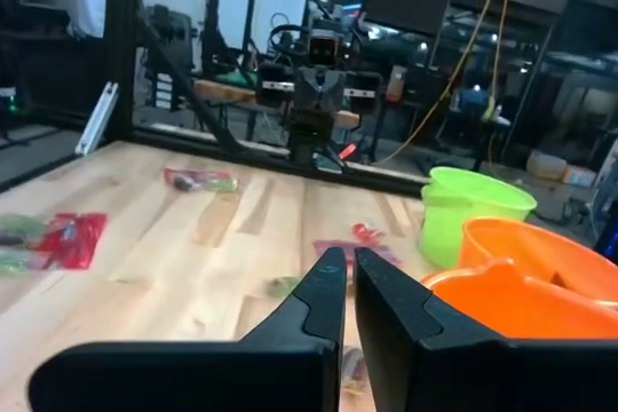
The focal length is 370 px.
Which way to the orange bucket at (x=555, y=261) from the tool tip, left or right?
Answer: right
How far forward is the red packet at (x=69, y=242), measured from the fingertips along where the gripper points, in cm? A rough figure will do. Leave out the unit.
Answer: 25
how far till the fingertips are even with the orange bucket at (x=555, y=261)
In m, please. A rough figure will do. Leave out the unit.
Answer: 0.25
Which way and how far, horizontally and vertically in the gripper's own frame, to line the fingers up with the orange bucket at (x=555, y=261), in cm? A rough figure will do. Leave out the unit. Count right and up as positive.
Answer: 24, -13
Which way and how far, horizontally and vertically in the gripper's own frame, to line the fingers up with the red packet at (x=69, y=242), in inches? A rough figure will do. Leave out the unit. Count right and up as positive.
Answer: -11, -5
